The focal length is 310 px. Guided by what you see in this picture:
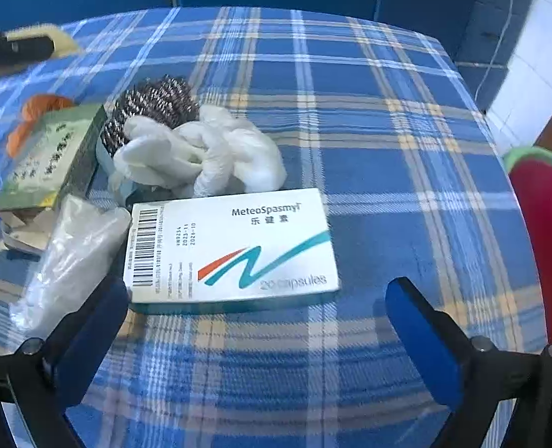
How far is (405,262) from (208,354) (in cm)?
10.2

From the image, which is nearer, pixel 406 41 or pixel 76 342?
pixel 76 342

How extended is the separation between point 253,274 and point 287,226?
25 millimetres

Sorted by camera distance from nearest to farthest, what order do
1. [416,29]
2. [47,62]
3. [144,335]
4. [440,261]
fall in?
[144,335]
[440,261]
[47,62]
[416,29]

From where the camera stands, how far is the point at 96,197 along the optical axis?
157mm

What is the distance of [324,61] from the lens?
237 mm

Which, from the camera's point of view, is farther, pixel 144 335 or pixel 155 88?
pixel 155 88

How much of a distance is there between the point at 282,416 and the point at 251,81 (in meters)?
0.22

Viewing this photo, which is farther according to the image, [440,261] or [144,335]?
[440,261]

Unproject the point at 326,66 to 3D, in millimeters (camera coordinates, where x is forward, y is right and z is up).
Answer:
(233, 45, 132)

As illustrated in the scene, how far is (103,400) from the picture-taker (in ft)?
0.34

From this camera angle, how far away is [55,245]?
108 mm

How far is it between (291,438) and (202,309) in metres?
0.07

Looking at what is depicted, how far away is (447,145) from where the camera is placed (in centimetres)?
18.9

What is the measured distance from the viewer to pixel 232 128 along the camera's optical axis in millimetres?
148

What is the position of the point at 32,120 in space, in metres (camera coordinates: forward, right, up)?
(0.169, -0.184, 0.073)

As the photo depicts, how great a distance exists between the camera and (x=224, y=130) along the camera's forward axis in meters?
0.14

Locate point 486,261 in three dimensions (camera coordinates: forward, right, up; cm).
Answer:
(14.2, 11.8, -2.5)

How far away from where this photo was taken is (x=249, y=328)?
12.7 cm

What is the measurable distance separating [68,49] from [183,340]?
0.715ft

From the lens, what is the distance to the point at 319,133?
0.618ft

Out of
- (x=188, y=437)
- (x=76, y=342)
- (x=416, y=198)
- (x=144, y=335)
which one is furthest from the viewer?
(x=416, y=198)

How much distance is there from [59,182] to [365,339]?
0.17 metres
